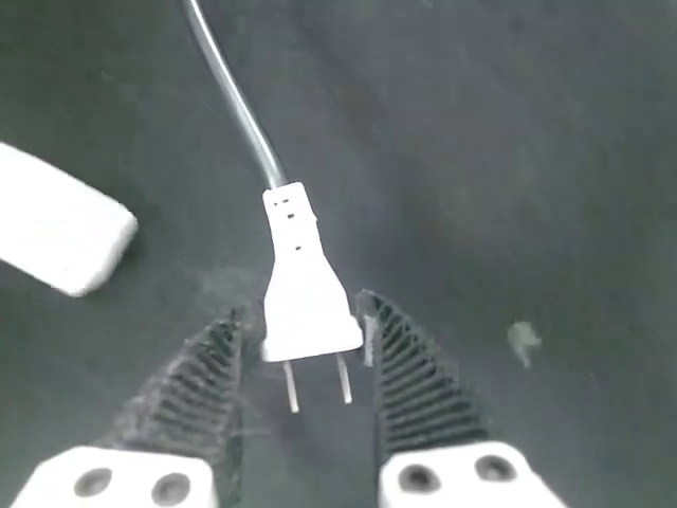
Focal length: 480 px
Query: Length of the straight line joining the two-prong plug seen at (305, 287) and point (583, 309)?
Result: ~123 mm
Query: For the log: distance between point (632, 343) and point (545, 133)?
Result: ~92 mm
Query: what is distance of point (277, 98) to the camera
Result: ~162 mm
Query: From the camera, how far is point (567, 29)?
Result: ~163 mm
Query: Along the viewing direction, how far away is point (632, 343)?
Result: ~191 mm
Query: Please report the distance between the lens and the two-prong plug seen at (305, 287).
Result: ~122 mm
Query: Could you tell me how far apart point (146, 469) and point (646, 417) really are?
Result: ~205 mm
Query: Find the real distance, not the image one, between point (567, 29) and point (277, 98).
Result: ~101 mm
